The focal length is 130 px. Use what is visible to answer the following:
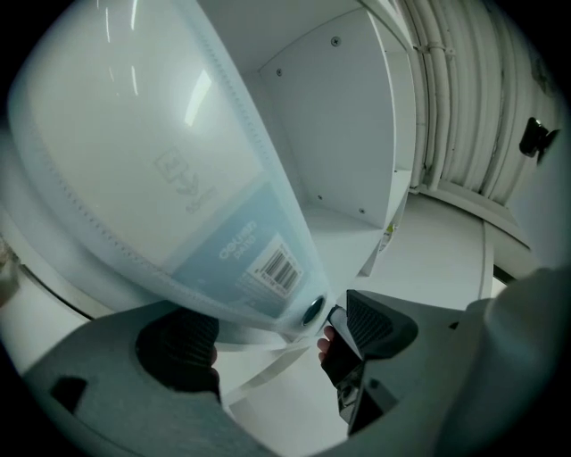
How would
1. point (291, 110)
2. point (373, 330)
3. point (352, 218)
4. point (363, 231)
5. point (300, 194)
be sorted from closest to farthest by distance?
point (373, 330) → point (291, 110) → point (363, 231) → point (352, 218) → point (300, 194)

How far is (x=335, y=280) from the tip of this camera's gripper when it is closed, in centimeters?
16.6

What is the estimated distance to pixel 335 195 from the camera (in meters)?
0.317

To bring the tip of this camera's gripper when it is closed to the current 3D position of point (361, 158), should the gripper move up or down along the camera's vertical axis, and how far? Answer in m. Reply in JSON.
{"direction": "up", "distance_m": 0.173}

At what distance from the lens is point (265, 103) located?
0.749 ft

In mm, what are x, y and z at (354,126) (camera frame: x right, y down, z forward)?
(106, -158, 167)

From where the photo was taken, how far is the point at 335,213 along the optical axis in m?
0.352

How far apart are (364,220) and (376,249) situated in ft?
0.347

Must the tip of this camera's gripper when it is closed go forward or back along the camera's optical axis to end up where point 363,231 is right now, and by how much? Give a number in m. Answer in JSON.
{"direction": "forward", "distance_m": 0.174}

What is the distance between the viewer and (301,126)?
9.46 inches

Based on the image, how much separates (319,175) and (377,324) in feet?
1.052

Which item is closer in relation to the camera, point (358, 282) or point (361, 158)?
point (361, 158)

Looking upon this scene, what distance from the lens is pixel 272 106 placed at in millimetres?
238

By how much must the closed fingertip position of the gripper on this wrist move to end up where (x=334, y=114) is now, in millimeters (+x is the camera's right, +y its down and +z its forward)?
(70, -238, 66)

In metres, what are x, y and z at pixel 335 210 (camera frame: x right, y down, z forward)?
(0.135, -0.047, 0.360)

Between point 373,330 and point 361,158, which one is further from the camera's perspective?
point 361,158

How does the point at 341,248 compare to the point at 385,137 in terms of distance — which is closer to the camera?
the point at 385,137

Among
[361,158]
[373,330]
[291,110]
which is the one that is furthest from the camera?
[291,110]

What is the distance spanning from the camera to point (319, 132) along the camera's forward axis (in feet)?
0.729

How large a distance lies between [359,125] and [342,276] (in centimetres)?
26.4

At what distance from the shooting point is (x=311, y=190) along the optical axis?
0.377 meters

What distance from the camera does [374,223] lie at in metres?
0.278

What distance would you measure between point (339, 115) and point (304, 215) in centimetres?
26.6

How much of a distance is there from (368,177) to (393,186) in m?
0.225

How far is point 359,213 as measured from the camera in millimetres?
296

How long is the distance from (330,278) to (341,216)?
0.168 m

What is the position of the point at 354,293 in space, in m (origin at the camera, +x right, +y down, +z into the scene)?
(0.035, 0.034, 0.061)
